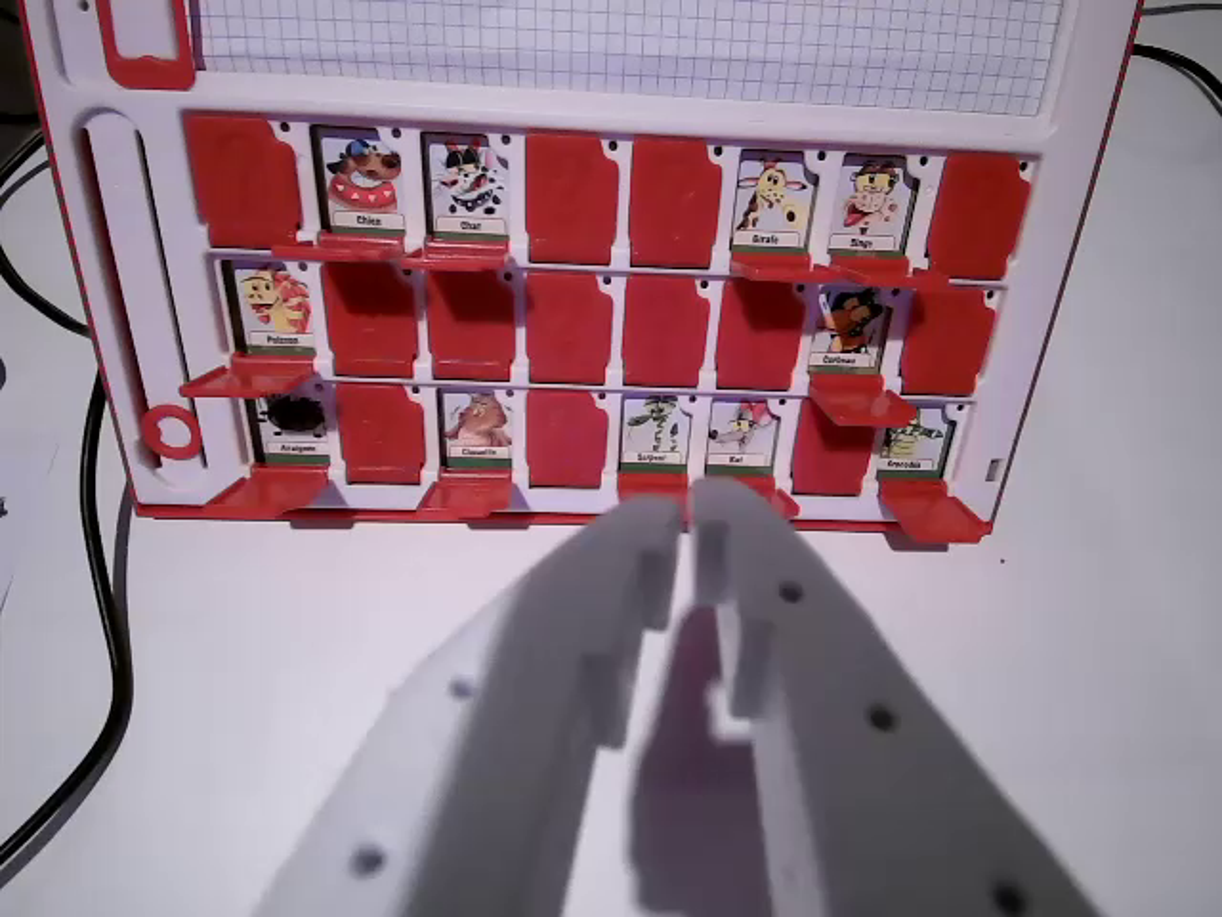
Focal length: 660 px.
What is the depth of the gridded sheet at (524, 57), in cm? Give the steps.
True size ≈ 24.2 cm
Edges: (197, 57), (1049, 57)
Size in the image = 1049 - 197 = 852 px
Distance from the camera = focal length · true size / size in the image = 660 · 24.2 / 852 = 18.7 cm
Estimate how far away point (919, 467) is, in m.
0.24
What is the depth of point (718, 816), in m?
0.20
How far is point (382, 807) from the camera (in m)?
0.07
